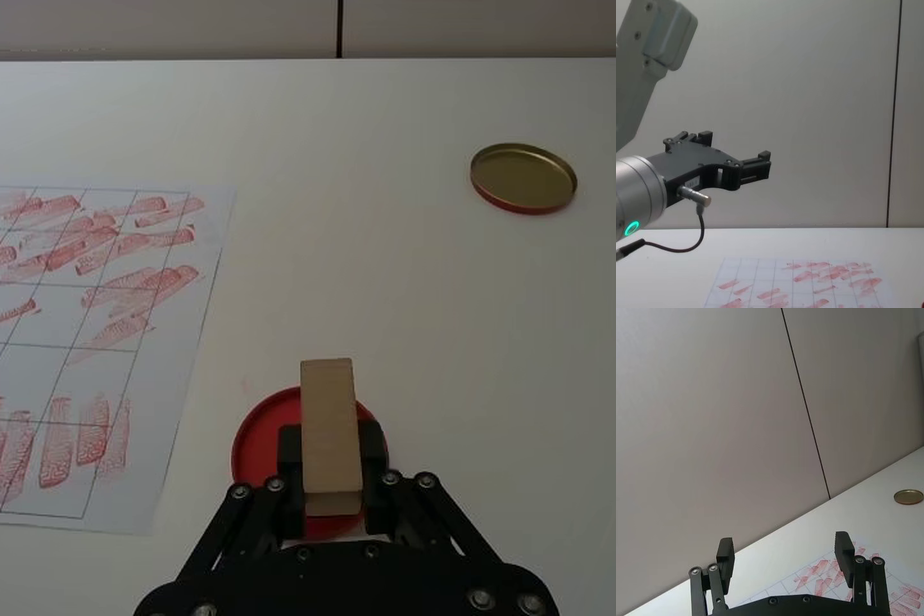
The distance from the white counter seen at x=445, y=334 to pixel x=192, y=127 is 22.6 centimetres.
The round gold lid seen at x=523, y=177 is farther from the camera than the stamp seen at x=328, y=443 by 16.1 centimetres.
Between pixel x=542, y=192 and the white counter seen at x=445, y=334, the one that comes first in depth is the white counter seen at x=445, y=334.
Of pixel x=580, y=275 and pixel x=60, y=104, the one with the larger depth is pixel x=60, y=104.
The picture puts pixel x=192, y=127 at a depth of 35.2 centimetres.
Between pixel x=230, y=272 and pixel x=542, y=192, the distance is 20.0 centimetres.
